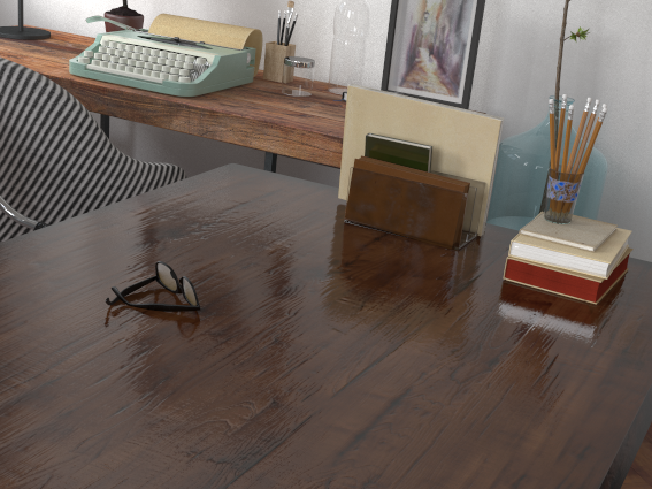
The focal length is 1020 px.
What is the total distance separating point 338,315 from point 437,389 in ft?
0.80

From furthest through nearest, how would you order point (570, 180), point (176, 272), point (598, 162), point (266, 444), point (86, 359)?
point (598, 162) > point (570, 180) > point (176, 272) > point (86, 359) > point (266, 444)

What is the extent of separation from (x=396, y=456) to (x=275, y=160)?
1744 millimetres

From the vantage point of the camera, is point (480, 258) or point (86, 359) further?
point (480, 258)

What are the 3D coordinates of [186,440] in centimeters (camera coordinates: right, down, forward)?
(-15, 22, 111)

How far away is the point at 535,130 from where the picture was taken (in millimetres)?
2857

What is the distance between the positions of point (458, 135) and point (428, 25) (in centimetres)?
128

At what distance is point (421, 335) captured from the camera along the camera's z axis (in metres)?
1.45

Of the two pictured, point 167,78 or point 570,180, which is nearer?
point 570,180

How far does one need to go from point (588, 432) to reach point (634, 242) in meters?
2.01

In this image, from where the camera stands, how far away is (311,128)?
2.65 m

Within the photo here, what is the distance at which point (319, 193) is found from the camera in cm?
207

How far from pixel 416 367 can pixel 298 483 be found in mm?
343

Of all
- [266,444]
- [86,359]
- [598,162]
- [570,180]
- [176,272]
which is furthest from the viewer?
[598,162]

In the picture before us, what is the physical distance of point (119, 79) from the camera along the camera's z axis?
291 centimetres

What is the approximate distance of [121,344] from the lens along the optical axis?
1321 millimetres

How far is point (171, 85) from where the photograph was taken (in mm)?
2839

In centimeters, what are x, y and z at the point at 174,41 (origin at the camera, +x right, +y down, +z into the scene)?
(-47, -62, 318)

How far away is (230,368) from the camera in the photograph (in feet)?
4.23

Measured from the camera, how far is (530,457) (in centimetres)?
115

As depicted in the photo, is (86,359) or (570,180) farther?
(570,180)

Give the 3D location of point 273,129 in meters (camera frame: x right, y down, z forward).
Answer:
(-0.14, -0.30, 2.69)

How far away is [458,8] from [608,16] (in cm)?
44
